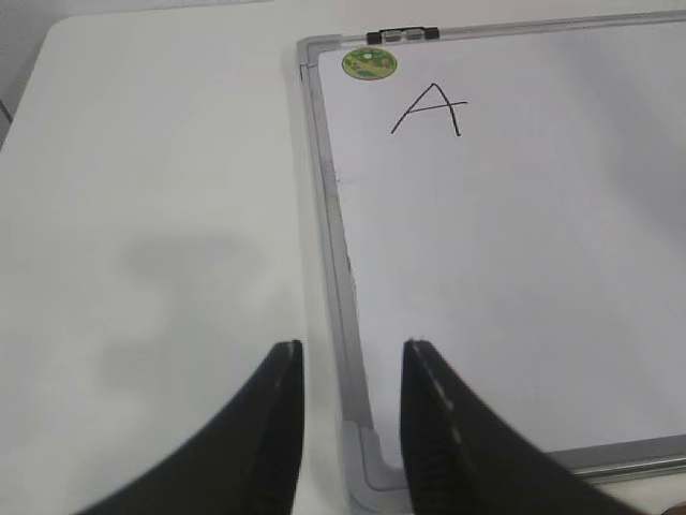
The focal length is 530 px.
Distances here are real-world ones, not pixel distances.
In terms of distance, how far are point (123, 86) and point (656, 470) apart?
525 millimetres

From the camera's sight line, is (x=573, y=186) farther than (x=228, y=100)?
No

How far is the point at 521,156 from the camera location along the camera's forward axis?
0.45 m

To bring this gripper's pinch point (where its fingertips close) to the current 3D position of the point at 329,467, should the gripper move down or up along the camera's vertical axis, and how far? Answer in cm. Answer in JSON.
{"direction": "down", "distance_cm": 9.3}

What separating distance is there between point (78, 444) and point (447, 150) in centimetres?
34.3

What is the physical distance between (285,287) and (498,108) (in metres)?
0.26

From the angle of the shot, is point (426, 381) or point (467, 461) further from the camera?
point (426, 381)

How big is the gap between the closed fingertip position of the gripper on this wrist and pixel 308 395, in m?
0.22

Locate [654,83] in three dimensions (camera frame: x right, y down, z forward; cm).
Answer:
(29.7, -15.0, 50.8)

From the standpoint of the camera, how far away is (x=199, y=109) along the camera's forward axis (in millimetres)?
496

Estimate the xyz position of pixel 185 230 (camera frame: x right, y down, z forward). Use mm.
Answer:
(-122, -8, 409)

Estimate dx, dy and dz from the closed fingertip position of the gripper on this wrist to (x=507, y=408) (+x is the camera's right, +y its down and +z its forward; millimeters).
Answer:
(94, 64, 192)

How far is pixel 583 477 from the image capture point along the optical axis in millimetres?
285

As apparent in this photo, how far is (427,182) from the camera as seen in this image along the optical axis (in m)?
0.43

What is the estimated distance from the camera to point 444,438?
81 millimetres

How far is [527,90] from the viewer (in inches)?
19.74

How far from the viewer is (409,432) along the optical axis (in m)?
0.11

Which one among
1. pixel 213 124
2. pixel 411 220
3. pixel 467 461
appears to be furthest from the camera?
pixel 213 124

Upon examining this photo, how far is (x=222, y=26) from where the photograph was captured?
585 mm

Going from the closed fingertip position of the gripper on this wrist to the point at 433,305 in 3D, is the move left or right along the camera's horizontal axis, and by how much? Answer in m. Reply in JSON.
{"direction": "right", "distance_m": 0.059}

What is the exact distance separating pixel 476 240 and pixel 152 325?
237mm

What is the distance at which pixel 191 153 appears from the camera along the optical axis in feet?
1.51

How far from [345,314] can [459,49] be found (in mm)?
332

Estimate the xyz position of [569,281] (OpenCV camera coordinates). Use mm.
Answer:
(157, 29, 368)

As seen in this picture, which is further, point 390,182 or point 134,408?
point 390,182

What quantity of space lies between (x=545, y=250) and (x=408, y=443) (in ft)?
1.02

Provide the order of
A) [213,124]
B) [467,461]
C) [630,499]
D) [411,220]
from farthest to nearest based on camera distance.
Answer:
1. [213,124]
2. [411,220]
3. [630,499]
4. [467,461]
